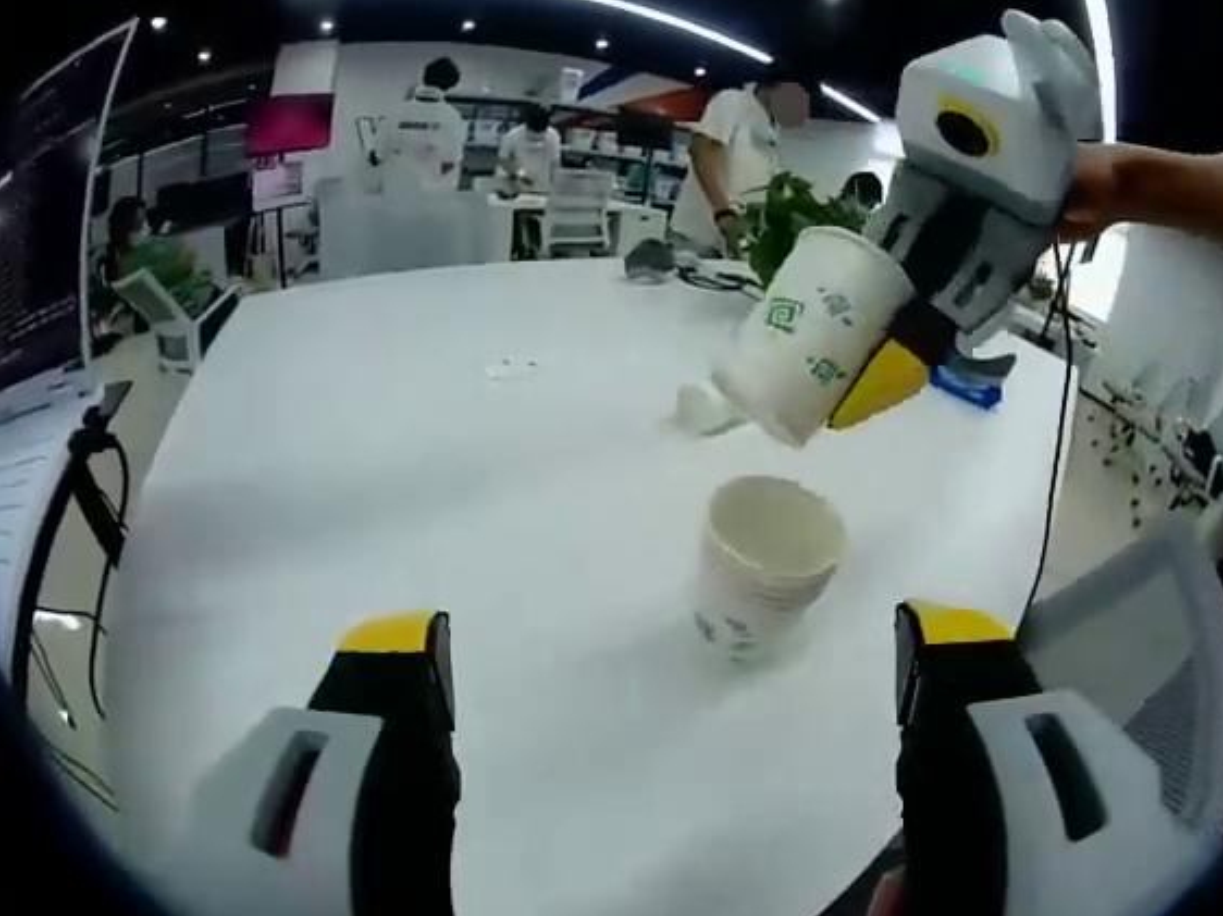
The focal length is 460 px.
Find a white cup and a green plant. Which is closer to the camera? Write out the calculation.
White cup: pixel (801, 347), depth ≈ 17.9 cm
Green plant: pixel (786, 209), depth ≈ 76.7 cm
Comparison: 17.9 < 76.7
Closer to the camera: white cup
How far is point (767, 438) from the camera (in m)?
0.506
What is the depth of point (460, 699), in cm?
19.8
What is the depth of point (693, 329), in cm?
79.9
